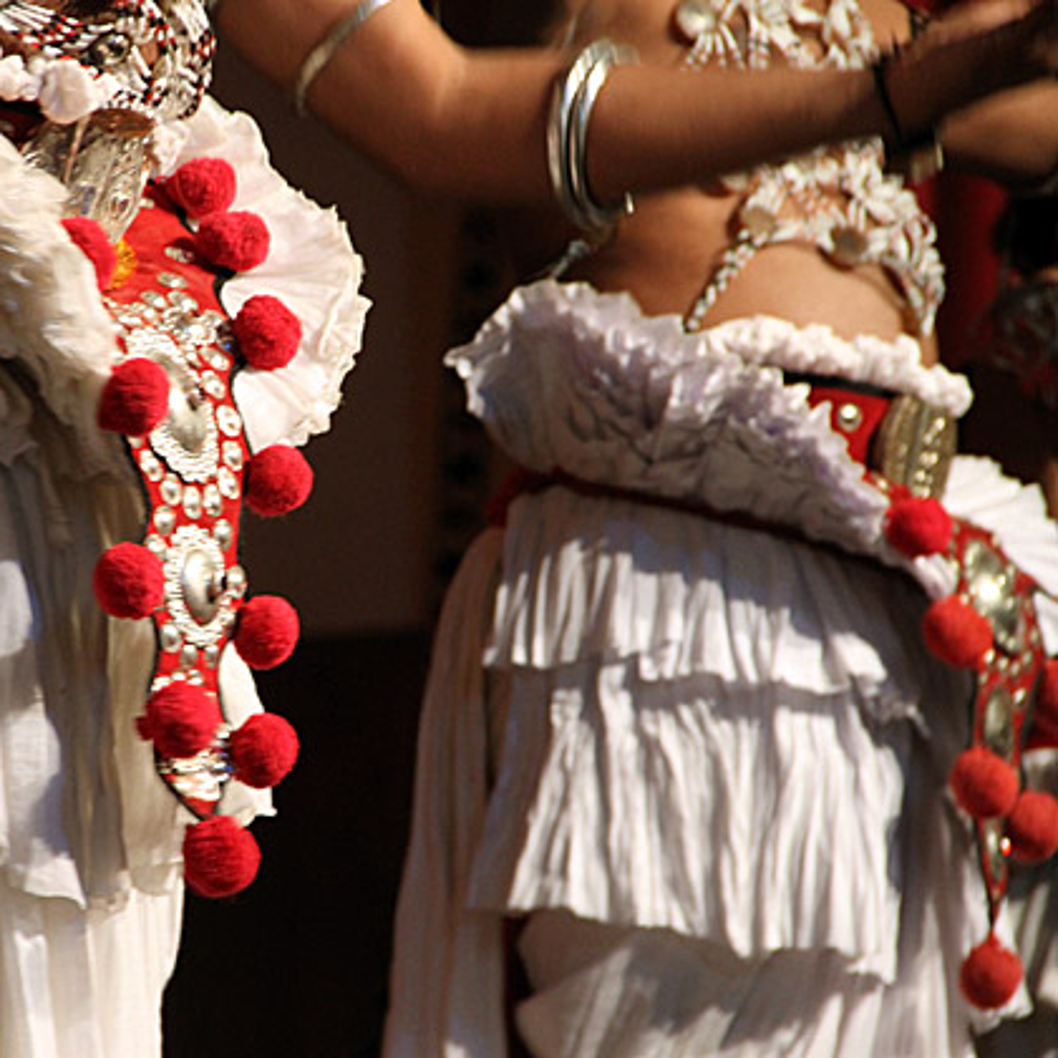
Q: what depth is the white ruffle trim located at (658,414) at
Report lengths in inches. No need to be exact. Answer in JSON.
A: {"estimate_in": 54}
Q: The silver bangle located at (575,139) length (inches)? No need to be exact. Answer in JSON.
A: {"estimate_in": 3}
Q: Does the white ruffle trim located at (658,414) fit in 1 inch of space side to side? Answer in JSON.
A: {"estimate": false}
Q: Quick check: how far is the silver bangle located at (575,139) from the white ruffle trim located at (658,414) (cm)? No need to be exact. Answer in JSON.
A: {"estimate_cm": 29}
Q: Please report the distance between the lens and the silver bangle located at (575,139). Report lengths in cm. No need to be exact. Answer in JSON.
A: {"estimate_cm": 112}
